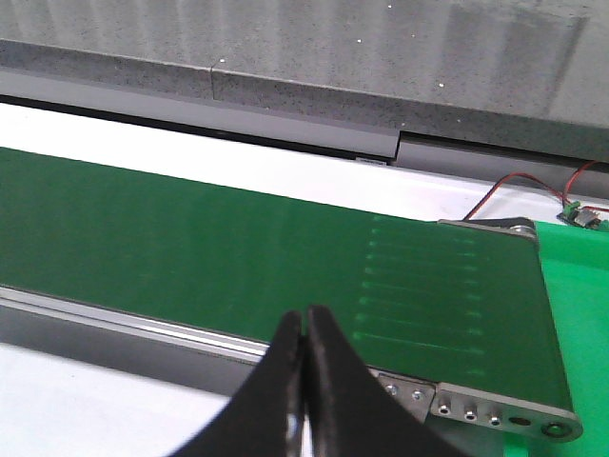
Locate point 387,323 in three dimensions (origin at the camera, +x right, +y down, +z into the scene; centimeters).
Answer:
(5.7, 6.9, 30.8)

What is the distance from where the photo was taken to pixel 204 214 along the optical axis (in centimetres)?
38.3

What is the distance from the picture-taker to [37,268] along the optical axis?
1.078ft

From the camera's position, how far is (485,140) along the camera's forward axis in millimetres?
520

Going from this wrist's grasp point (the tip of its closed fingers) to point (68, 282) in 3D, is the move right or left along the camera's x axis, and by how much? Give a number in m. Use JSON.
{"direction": "left", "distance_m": 0.161}

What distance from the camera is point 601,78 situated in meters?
0.59

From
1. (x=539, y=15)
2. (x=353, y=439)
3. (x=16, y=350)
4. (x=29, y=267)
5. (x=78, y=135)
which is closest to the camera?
(x=353, y=439)

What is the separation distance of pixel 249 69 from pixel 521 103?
0.31 m

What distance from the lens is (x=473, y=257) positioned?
359 millimetres

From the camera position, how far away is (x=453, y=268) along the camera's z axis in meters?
0.35

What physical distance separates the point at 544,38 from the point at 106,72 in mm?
616

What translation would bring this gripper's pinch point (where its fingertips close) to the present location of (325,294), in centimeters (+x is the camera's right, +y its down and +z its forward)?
(1.4, 2.2, 20.8)

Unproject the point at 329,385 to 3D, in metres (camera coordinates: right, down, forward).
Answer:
(0.005, 0.028, 0.079)

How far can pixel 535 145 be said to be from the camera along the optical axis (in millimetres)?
511

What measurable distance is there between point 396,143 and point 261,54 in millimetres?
202

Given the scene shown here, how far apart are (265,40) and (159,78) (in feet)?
0.50

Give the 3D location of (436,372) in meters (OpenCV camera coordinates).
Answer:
(0.081, 0.093, 0.282)

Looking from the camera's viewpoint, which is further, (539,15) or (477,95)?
(539,15)

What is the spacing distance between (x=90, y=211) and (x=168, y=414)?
0.17 m

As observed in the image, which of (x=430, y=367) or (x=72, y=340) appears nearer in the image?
(x=430, y=367)

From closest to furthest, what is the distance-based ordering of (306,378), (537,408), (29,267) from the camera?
(306,378), (537,408), (29,267)

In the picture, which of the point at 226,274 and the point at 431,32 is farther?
the point at 431,32

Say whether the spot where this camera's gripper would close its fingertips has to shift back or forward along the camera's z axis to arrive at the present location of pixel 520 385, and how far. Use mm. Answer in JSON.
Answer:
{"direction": "forward", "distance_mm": 161}

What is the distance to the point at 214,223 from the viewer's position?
376 millimetres

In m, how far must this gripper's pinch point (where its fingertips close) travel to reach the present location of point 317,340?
0.02

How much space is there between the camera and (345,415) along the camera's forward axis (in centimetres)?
7.0

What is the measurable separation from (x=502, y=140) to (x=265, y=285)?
1.102 feet
